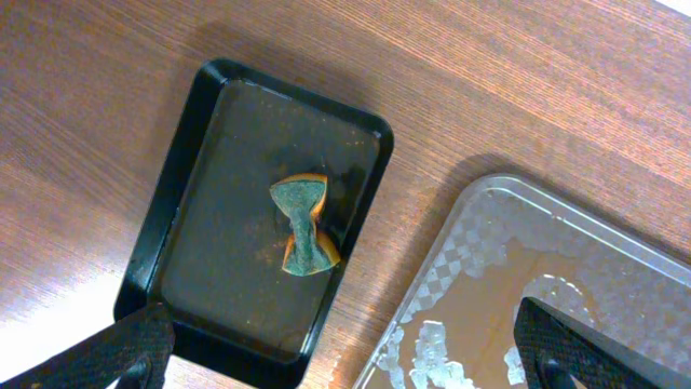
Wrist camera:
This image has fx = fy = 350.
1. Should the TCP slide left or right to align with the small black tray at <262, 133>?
left
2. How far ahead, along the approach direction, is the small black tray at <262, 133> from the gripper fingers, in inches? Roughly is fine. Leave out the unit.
11
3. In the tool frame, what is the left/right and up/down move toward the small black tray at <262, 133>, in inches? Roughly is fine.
left 3, down 1
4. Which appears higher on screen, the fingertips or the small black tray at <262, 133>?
the small black tray at <262, 133>
